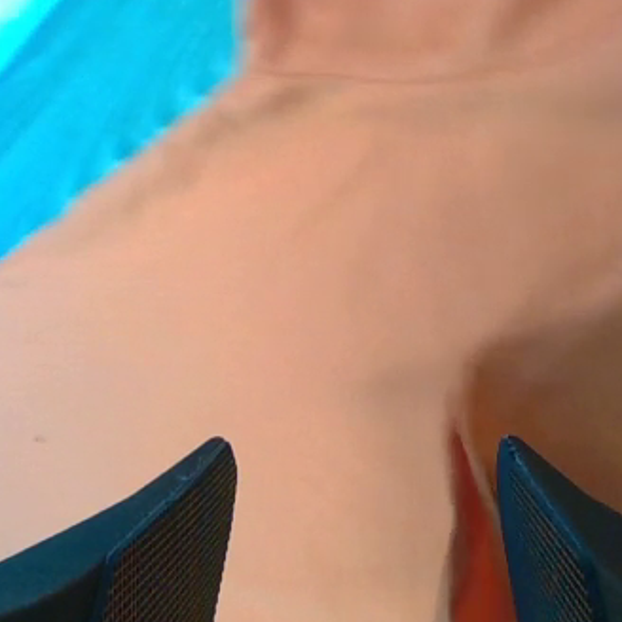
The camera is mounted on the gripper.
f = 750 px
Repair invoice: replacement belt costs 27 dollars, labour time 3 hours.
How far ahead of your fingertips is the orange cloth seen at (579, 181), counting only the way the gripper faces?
Approximately 4.7 centimetres.
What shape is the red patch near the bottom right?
It is a narrow wedge that tapers to a point at the top.
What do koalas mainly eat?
Koalas mainly eat eucalyptus leaves.
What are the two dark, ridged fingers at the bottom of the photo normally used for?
They are normally used for gripping and holding objects.
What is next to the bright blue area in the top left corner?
A large peach-coloured, cloth-like surface is next to it.
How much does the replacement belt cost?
The replacement belt costs 27 dollars.
